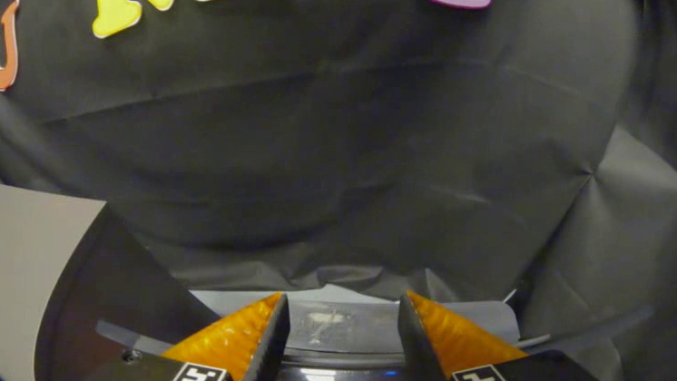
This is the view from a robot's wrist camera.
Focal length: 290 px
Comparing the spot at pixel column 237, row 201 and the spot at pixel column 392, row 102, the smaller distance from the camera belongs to the spot at pixel column 392, row 102.
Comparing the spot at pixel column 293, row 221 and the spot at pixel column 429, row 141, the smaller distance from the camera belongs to the spot at pixel column 429, row 141.
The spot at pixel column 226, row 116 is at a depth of 45.7 cm.
